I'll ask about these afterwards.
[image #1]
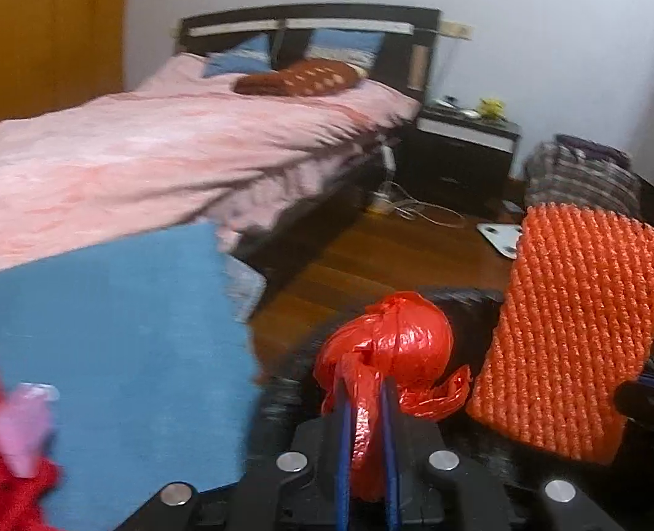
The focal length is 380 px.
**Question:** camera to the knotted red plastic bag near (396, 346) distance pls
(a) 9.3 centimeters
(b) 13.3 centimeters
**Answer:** (b)

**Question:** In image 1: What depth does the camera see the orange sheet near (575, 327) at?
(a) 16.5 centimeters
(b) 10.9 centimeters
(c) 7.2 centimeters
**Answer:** (a)

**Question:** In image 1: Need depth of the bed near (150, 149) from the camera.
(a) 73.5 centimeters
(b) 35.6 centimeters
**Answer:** (a)

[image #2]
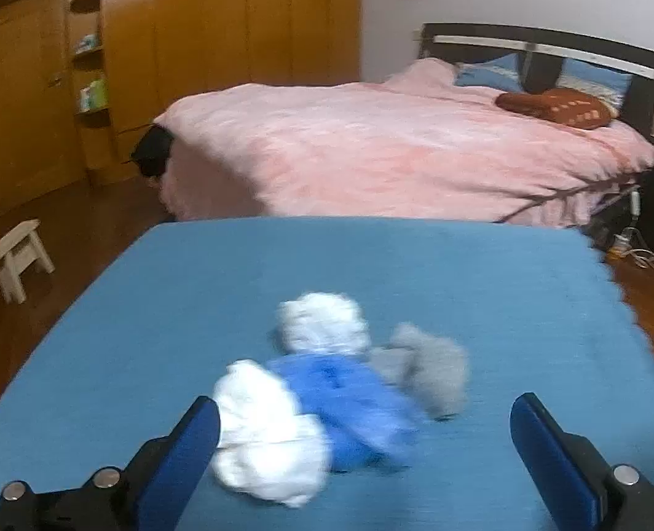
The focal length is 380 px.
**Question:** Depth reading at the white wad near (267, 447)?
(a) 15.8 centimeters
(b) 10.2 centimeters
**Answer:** (a)

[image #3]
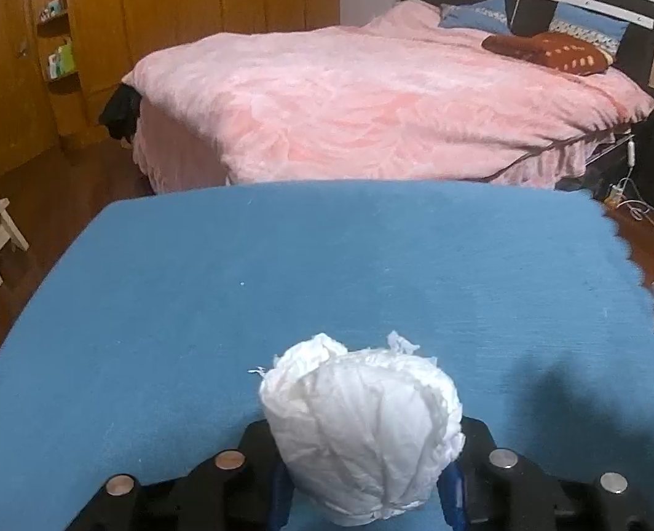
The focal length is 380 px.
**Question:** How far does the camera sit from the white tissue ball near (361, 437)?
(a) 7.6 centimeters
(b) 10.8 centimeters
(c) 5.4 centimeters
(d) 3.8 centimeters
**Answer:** (a)

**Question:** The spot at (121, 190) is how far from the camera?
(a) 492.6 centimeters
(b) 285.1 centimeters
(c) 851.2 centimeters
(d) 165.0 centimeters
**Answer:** (d)

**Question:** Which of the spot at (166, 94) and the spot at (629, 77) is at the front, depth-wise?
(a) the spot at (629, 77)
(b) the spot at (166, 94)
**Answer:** (b)

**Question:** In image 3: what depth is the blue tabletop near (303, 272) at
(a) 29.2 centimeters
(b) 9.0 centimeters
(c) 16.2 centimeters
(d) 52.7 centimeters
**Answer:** (a)

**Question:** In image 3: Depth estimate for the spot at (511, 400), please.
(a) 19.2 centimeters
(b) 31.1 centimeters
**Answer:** (a)

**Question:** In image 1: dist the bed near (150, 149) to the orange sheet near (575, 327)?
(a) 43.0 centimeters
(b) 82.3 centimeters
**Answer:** (b)

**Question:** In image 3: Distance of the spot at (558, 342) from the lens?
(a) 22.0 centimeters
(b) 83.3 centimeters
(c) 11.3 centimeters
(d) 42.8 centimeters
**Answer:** (a)

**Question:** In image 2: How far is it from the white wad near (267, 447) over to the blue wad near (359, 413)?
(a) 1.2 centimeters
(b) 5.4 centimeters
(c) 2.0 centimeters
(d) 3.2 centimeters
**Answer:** (b)

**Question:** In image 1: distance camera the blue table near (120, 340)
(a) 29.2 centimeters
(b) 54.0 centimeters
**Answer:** (a)

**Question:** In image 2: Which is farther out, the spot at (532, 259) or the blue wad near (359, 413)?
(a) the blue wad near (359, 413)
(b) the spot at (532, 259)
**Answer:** (b)

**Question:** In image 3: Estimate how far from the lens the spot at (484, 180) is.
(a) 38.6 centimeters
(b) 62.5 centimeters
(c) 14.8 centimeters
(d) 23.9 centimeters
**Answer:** (b)

